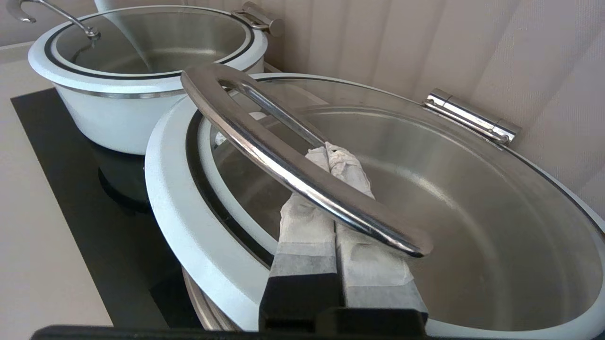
the camera and pixel (48, 68) more than 0.18 meters apart? Yes
I'd like the distance from the camera to pixel (488, 78). Answer in a sentence. Along the camera's viewing axis, pixel (488, 78) is 0.370 meters out.
Pixel (254, 61) or pixel (492, 16): which one is farther away from the camera? Answer in a sentence. In terms of distance to the camera, between pixel (254, 61) and pixel (492, 16) the larger belongs to pixel (254, 61).
Given pixel (111, 105) and pixel (115, 289), return the one closer to the camera. Answer in a sentence. In the comparison between pixel (111, 105) and pixel (115, 289), the closer to the camera is pixel (115, 289).
dist pixel (111, 105) to pixel (48, 68)? Answer in a sentence. Measured in 3D, the distance from pixel (111, 105) to pixel (48, 68) is 0.089 meters.
